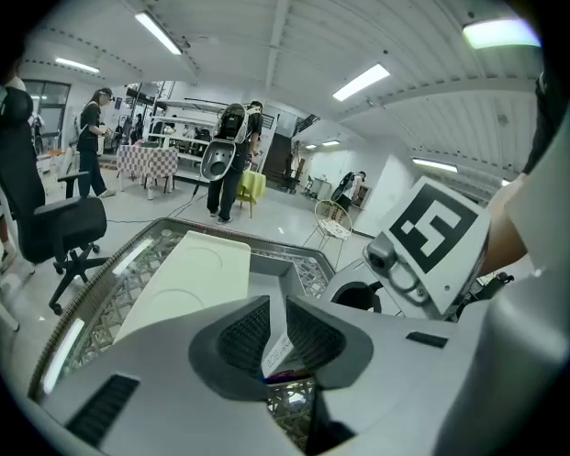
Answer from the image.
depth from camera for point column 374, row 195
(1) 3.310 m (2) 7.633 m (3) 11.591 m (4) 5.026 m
1
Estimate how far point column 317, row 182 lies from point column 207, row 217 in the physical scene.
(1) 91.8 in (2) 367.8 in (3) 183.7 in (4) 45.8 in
3
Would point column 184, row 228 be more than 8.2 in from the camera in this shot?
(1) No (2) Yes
2
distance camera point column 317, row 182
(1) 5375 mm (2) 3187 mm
1
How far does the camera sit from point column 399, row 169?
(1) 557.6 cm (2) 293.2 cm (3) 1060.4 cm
2
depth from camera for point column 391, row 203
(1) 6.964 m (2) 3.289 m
2
